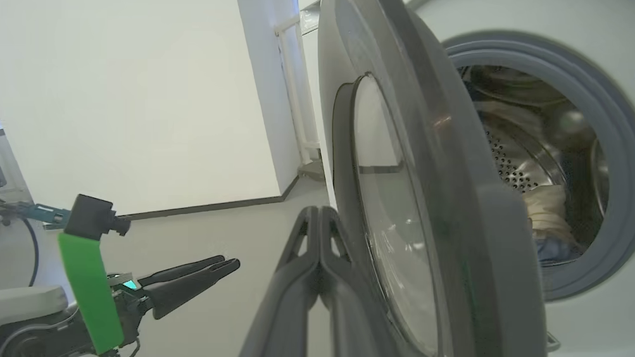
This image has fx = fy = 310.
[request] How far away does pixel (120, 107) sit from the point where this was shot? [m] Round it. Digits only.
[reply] 1.7
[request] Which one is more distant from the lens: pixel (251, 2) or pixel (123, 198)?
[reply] pixel (123, 198)
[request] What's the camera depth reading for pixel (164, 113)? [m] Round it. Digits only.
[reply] 1.7
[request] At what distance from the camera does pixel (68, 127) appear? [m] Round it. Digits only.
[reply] 1.8
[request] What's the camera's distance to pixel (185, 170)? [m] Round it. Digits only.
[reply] 1.7
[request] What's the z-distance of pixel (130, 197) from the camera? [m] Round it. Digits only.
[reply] 1.9
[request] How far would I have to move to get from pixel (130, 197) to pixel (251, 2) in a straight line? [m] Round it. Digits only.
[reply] 1.3
